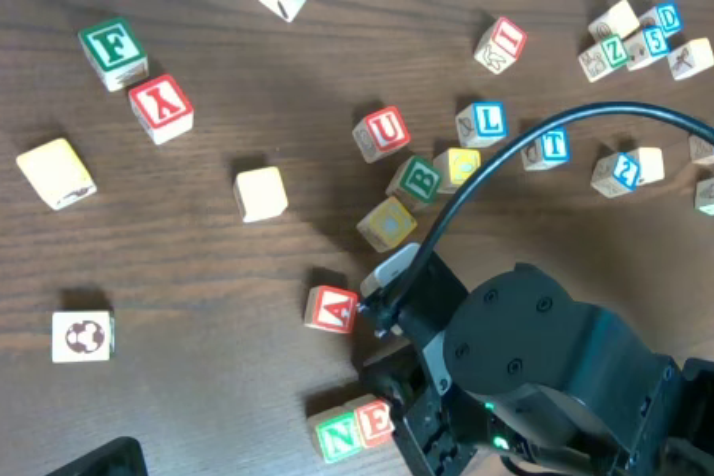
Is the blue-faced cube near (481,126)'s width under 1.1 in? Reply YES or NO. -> NO
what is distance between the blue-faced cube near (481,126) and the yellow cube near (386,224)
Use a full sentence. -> Going straight from the blue-faced cube near (481,126) to the yellow cube near (386,224) covers 4.9 in.
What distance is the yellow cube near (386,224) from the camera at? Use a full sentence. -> The range from the camera to the yellow cube near (386,224) is 15.6 in.
